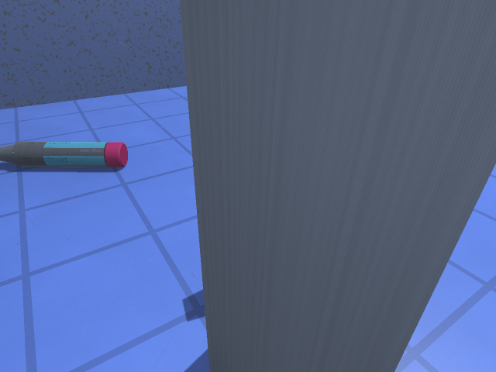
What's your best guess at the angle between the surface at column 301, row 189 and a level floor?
90°
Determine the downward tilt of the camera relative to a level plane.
31°
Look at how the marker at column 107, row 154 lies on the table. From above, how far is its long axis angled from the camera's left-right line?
1°
